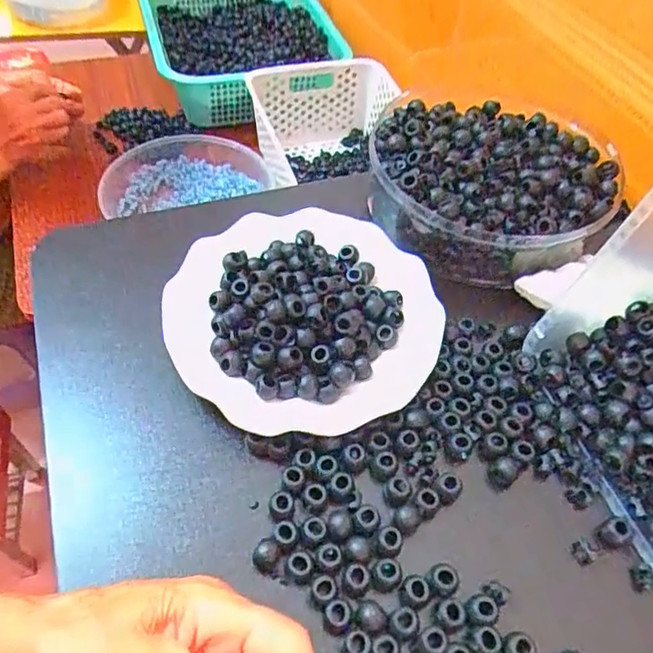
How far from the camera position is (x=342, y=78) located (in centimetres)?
79.2

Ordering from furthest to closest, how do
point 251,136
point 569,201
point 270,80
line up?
point 251,136 → point 270,80 → point 569,201

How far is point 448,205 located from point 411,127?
0.083 metres

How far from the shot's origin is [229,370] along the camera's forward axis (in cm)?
33.8

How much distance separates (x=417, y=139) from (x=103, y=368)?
0.284 meters

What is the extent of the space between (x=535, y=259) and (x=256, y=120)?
0.568m

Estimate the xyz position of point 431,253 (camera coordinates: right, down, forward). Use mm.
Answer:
(81, -56, 426)

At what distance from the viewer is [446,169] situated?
406mm

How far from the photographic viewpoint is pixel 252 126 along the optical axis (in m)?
0.876

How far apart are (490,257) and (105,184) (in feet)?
1.935

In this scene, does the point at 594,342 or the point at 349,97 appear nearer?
the point at 594,342

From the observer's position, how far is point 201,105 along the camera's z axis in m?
0.875

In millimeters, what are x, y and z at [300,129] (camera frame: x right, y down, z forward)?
(-41, -312, 868)

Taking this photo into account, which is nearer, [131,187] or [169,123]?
[131,187]

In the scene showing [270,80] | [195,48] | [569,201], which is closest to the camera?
[569,201]

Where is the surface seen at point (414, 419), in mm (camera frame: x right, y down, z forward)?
(54, 57, 338)

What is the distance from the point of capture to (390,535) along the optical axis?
29.6 centimetres

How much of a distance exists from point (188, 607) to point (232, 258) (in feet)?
0.769

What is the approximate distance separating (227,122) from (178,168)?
134 millimetres

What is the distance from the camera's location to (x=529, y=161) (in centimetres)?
42.6

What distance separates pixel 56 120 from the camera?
0.760m

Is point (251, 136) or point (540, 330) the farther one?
point (251, 136)

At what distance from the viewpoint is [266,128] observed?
843 millimetres
